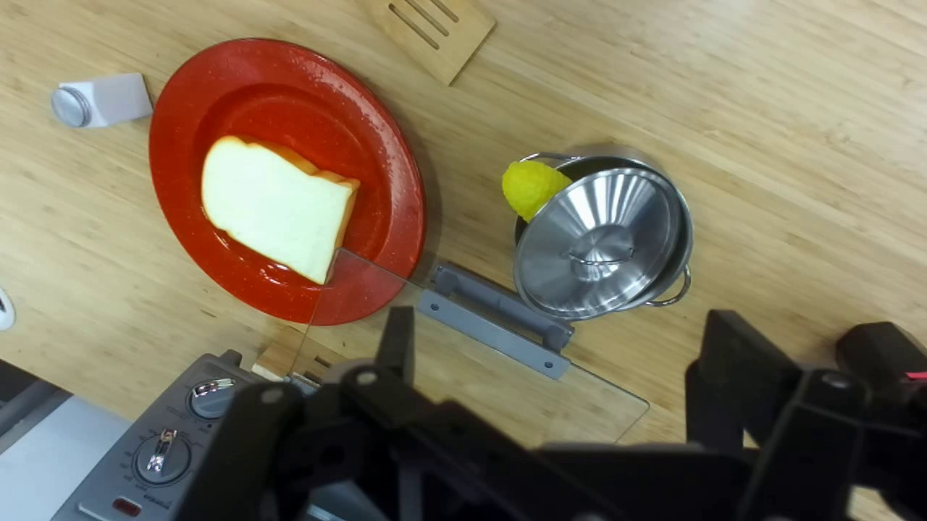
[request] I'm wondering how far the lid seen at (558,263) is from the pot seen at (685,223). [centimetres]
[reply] Approximately 9.1cm.
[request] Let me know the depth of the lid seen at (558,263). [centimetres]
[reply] Approximately 35.9cm.
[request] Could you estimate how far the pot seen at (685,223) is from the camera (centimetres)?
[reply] Approximately 36.1cm.
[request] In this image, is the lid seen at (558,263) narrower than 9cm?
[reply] No.
